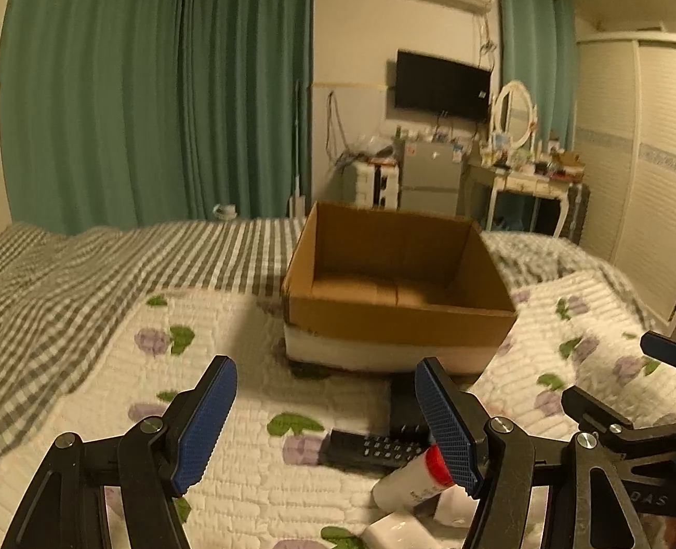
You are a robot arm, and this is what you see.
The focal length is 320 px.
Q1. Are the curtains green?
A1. Yes, they are green.

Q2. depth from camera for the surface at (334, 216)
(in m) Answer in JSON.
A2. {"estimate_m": 0.41}

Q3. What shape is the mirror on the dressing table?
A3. The mirror is oval.

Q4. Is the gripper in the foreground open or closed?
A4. The gripper is open.

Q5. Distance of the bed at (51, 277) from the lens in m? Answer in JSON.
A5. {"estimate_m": 0.35}

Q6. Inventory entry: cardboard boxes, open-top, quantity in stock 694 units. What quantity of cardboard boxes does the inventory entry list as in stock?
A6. The entry lists 694 units in stock.

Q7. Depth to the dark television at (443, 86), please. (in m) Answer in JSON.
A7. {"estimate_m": 1.87}

